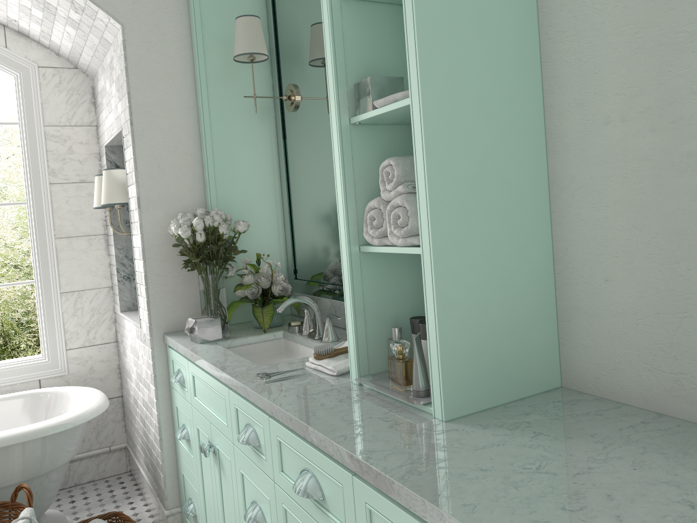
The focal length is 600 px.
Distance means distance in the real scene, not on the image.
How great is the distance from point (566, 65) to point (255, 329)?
2020mm

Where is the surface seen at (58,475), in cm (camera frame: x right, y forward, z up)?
(-158, 327, -130)

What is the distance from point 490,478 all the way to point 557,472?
14 centimetres

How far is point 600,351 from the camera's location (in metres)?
1.66

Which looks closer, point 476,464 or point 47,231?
point 476,464

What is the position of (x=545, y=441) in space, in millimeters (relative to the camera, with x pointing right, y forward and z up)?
(459, 1404, -478)

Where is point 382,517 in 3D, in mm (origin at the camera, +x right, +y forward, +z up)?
(76, 1333, -621)

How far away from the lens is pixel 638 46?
1.48m

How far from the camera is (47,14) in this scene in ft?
11.3

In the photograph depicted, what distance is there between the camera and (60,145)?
159 inches

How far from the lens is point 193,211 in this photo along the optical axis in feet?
10.7

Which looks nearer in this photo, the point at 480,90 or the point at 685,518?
the point at 685,518

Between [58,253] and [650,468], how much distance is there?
12.5ft

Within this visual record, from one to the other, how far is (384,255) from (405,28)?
75 centimetres

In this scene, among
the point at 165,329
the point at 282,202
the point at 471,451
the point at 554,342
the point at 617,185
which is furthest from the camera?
the point at 282,202

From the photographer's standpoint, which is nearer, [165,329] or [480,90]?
[480,90]

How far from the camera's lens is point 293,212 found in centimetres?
335

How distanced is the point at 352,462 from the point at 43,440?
2331 mm

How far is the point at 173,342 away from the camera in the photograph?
297cm

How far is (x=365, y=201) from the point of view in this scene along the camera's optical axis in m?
1.98

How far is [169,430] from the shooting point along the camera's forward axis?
10.5 feet

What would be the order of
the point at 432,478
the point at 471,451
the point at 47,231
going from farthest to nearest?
the point at 47,231, the point at 471,451, the point at 432,478

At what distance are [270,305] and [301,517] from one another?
1373 mm
